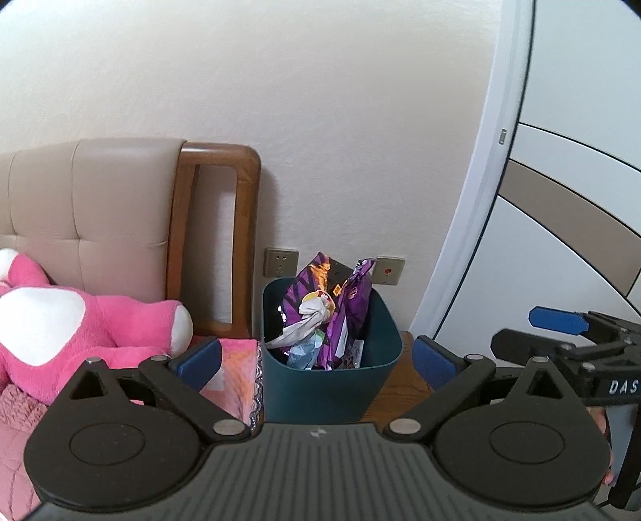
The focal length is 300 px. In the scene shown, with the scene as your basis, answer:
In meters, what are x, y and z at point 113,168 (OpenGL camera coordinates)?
(-0.383, 0.185, -0.440)

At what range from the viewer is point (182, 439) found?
52 mm

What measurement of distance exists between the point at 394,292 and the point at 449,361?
754 millimetres

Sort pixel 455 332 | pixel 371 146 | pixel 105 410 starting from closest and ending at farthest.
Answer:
pixel 105 410 → pixel 371 146 → pixel 455 332

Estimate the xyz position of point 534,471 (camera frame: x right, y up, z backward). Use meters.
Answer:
(0.042, -0.040, -0.036)

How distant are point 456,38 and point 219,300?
0.849 m

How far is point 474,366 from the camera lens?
8.5 centimetres

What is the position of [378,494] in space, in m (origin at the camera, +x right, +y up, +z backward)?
(0.010, -0.040, -0.041)

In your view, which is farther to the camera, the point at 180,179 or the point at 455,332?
the point at 455,332

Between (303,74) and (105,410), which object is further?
(303,74)

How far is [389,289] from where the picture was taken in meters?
0.826

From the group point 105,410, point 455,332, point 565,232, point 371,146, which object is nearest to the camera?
point 105,410

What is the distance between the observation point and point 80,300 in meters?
0.447

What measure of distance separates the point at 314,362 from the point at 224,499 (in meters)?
0.403

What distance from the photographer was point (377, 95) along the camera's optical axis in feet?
1.772

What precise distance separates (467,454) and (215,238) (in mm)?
630

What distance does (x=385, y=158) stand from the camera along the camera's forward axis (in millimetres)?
619

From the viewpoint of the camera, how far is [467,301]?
72.3 centimetres

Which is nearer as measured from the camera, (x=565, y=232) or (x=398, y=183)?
(x=565, y=232)

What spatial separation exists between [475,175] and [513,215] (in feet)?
0.450

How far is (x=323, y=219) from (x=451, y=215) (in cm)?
33.9

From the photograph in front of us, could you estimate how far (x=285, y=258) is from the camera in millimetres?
725

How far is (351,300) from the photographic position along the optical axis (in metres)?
0.461
